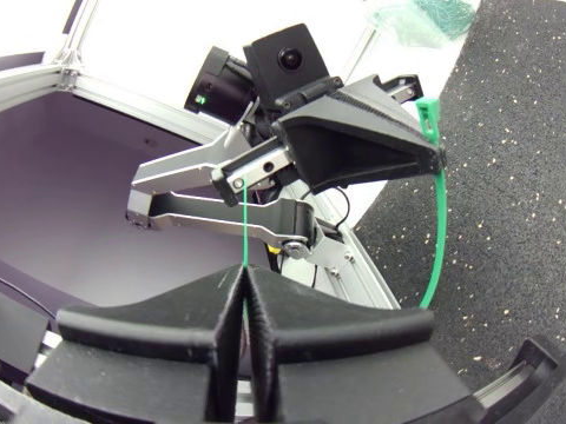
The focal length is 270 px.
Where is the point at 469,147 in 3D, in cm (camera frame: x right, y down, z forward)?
(28.0, -8.8, 31.8)

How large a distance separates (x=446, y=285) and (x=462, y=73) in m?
0.347

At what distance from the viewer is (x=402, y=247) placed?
38.6 centimetres

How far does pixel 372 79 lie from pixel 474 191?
27.0 cm

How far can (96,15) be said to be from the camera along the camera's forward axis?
1.467 feet

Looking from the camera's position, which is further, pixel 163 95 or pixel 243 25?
pixel 163 95

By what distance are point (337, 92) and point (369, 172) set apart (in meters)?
0.055

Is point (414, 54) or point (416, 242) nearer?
point (416, 242)

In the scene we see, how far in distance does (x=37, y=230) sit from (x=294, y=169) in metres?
0.817

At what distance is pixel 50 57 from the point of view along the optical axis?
39.8cm

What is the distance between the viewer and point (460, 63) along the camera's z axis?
0.348 meters

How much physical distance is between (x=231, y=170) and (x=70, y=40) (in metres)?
0.733

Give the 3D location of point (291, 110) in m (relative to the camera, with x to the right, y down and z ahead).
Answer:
(0.007, -0.063, 0.159)

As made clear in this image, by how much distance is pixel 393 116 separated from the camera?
107mm

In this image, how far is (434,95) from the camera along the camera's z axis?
1.351ft

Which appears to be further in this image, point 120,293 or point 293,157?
point 120,293

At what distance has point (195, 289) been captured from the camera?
0.069m

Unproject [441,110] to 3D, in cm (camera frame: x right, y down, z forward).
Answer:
(27.9, -16.8, 38.0)

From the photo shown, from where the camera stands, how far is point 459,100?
0.346 metres

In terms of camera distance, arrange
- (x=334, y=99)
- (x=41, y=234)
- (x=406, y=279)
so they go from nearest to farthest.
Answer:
1. (x=334, y=99)
2. (x=406, y=279)
3. (x=41, y=234)

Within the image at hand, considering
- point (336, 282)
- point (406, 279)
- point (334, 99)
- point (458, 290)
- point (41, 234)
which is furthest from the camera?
point (41, 234)

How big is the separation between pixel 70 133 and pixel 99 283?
0.600 m

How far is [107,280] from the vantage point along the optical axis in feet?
1.982
